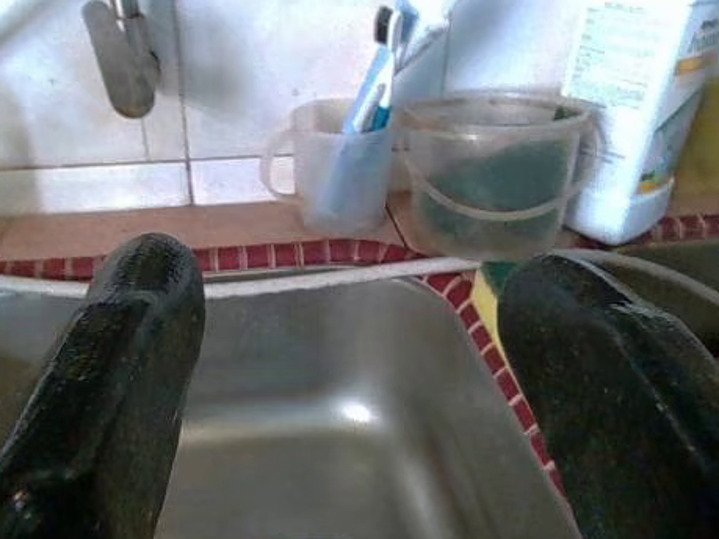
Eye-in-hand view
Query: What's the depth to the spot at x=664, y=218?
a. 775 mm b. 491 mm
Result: b
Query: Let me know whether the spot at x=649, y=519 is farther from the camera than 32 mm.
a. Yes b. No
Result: a
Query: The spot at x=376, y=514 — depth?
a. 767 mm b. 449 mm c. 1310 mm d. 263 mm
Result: b
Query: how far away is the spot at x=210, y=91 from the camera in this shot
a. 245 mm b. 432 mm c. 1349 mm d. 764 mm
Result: b
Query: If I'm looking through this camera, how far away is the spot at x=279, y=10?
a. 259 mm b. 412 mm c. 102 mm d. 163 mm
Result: b
